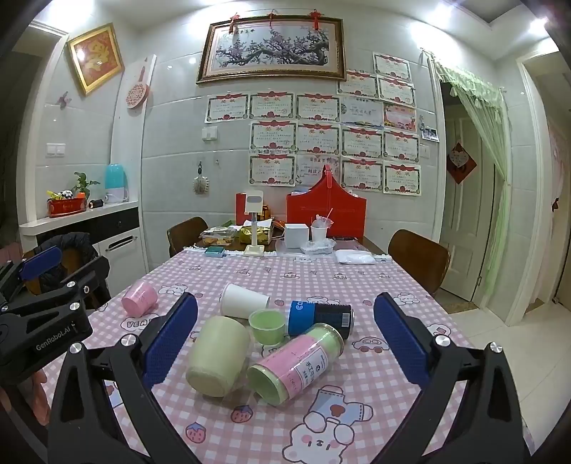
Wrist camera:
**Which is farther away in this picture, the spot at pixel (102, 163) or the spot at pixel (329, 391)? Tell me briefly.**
That's the spot at pixel (102, 163).

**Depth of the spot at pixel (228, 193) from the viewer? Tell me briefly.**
131.3 centimeters.

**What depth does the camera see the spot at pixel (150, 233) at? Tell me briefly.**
Roughly 141.0 centimeters.

